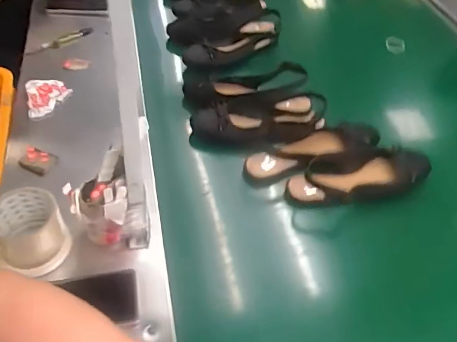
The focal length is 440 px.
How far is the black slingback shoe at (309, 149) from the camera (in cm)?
79.3
